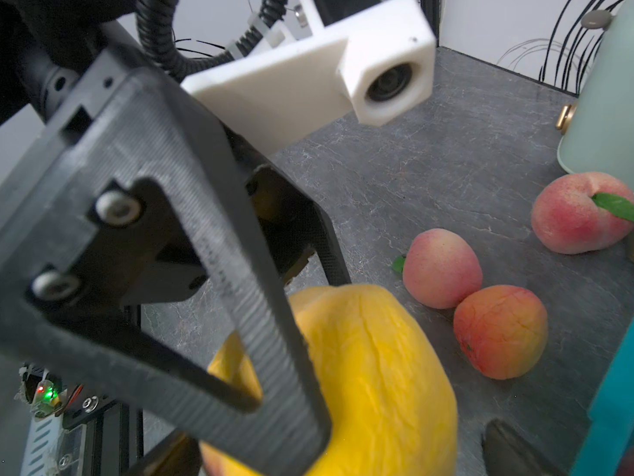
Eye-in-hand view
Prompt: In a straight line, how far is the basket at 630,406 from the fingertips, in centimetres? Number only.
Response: 15.8

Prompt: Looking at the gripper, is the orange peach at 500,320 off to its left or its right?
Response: right

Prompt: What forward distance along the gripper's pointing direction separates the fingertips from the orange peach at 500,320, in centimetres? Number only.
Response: 11.3

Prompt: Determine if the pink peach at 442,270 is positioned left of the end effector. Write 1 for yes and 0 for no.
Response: 0

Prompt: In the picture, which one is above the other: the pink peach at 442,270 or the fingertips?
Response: the pink peach at 442,270

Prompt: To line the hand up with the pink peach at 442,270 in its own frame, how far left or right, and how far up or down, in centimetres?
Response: right: 8.8 / down: 5.3

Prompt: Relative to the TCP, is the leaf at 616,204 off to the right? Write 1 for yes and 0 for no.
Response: 1

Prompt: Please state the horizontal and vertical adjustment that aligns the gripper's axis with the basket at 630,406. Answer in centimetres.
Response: right: 14.6 / down: 5.0

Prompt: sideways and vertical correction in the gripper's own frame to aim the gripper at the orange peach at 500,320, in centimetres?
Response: right: 12.0 / down: 6.5

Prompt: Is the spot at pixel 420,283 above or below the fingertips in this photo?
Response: above

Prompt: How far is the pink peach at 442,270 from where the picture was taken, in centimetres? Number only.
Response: 26.1

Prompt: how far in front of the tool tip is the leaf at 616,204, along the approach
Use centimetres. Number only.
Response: 18.1

